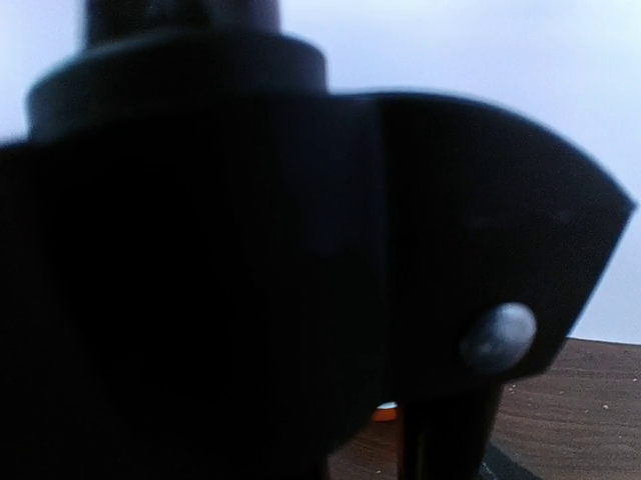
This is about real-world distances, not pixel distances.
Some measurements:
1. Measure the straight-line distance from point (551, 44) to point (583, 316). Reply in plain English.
Straight-line distance, point (551, 44) to point (583, 316): 17in.
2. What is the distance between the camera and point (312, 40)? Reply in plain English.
In this image, the depth of point (312, 40) is roughly 22in.
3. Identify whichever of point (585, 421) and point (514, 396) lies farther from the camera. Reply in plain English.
Measured from the camera, the farther of point (585, 421) and point (514, 396) is point (514, 396).
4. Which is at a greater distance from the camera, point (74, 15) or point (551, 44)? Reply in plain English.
Of point (74, 15) and point (551, 44), the more distant from the viewpoint is point (74, 15).
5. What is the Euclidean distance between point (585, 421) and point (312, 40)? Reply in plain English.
The estimated distance from point (312, 40) to point (585, 421) is 29in.
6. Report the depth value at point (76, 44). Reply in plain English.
The camera is separated from point (76, 44) by 17in.
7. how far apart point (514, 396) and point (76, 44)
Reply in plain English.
The vector from point (514, 396) to point (76, 44) has a length of 36in.
